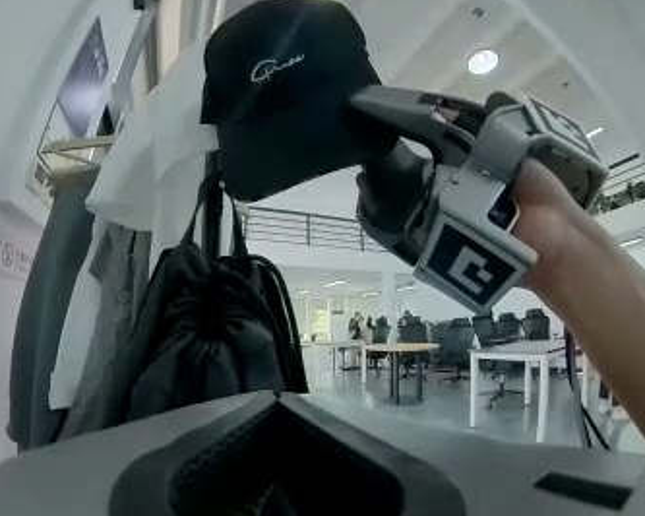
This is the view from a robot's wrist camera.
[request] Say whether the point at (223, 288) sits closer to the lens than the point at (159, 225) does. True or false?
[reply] true
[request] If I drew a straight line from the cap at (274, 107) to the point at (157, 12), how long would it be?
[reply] 157.2 inches
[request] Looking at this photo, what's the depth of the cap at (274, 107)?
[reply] 8.8 inches
